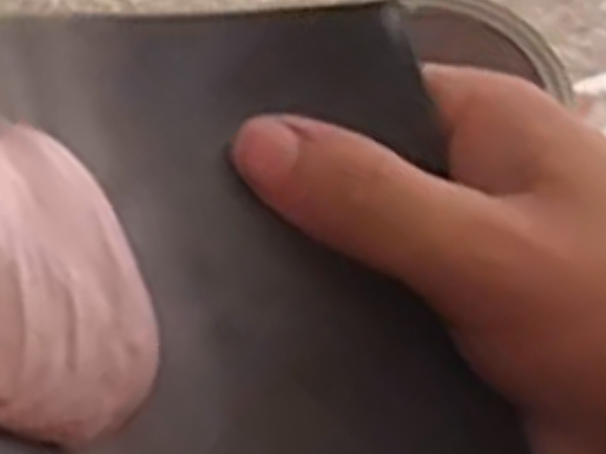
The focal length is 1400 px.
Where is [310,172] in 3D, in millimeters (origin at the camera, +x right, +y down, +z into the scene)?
(1, -11, 297)

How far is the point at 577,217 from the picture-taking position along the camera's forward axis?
0.949ft

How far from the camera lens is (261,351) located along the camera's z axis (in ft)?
1.002

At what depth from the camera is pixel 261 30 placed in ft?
1.030

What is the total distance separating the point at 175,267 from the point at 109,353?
3.3 centimetres

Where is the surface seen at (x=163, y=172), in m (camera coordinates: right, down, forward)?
(-0.030, -0.012, 0.303)

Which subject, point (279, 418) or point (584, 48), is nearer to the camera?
point (279, 418)

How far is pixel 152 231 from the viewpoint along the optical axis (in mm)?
300

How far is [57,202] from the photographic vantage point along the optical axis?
279 mm

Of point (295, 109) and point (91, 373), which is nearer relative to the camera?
point (91, 373)

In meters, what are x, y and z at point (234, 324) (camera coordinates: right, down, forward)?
(-0.015, 0.021, 0.304)

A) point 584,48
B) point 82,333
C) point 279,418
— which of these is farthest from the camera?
point 584,48

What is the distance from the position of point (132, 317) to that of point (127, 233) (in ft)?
0.080

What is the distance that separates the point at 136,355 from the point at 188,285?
0.094ft

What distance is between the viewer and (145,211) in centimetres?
30.0

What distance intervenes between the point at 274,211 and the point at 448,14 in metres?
0.563

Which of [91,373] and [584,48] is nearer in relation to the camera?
[91,373]

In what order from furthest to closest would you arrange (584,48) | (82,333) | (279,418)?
(584,48) → (279,418) → (82,333)

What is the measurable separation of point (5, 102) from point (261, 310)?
71 mm

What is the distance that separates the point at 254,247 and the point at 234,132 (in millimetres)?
26

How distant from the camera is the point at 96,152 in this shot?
0.300m

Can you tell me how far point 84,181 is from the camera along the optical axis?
0.943 ft

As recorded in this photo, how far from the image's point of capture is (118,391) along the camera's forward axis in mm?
275
